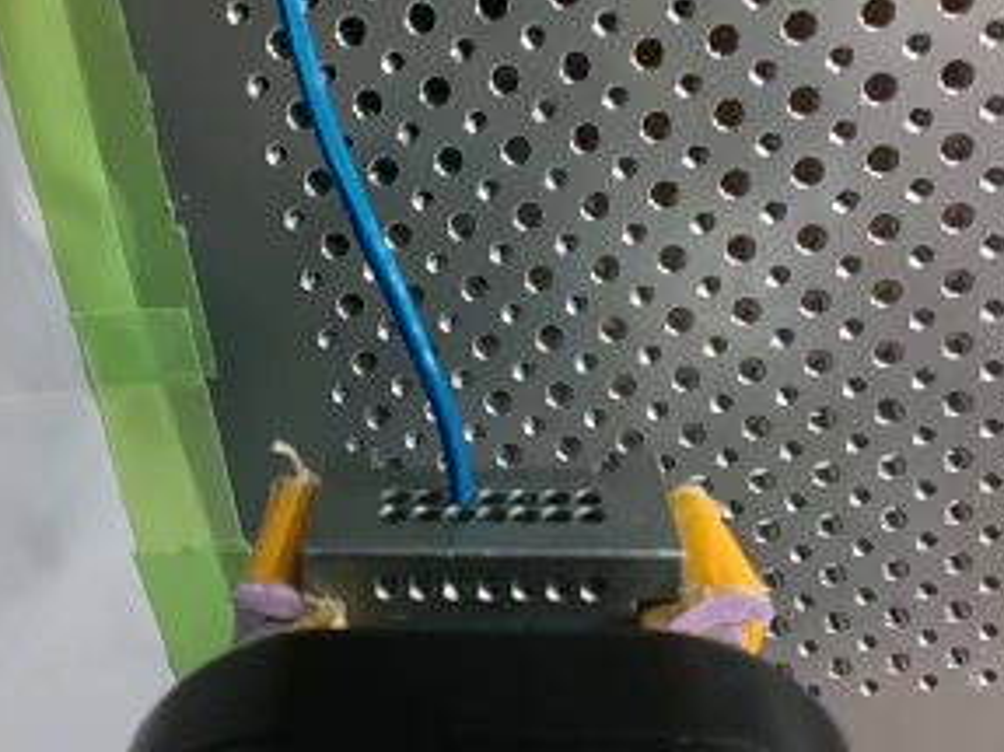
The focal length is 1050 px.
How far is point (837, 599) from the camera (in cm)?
35.4
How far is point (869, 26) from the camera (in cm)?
28.1
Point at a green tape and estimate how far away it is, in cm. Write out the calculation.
Location: (110, 264)
Edge pixels: (69, 294), (187, 262)
Apparent size = √((187 − 69)² + (294 − 262)²) = 122 px
True size ≈ 3.9 cm
Distance from the camera = focal length × true size ÷ apparent size = 1050 × 3.9 ÷ 122 = 33.6 cm
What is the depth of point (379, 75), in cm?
29.6
